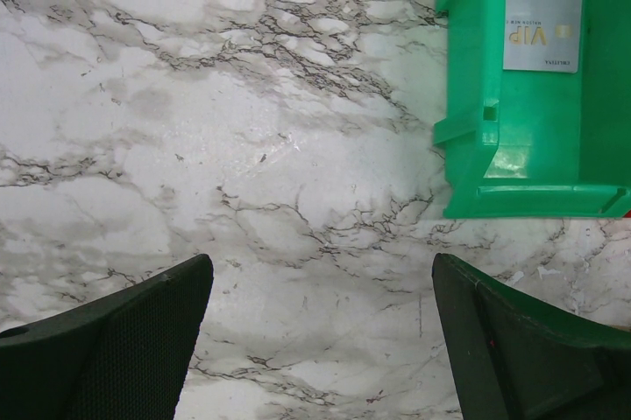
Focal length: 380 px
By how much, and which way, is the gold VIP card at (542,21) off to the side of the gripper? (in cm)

For the gold VIP card at (542,21): 14.8 centimeters to the right.

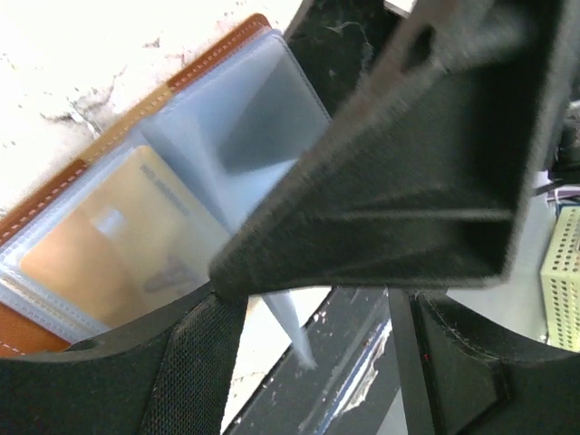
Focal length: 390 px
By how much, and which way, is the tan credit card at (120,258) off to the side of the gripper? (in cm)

For the tan credit card at (120,258): 6.9 centimeters to the left.

